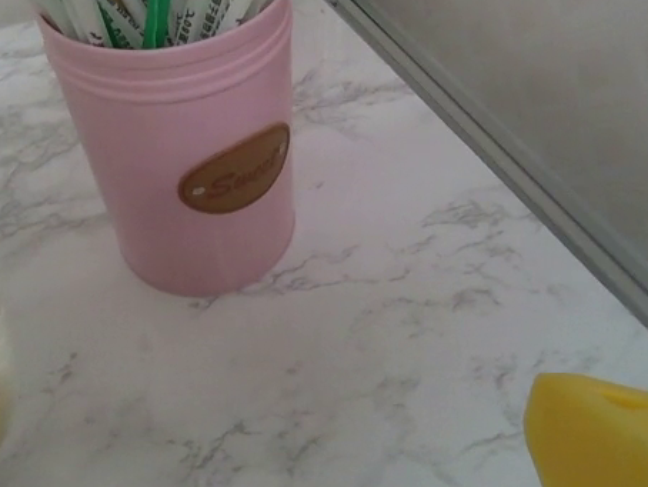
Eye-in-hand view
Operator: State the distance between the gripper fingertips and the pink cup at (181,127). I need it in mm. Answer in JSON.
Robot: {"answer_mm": 136}
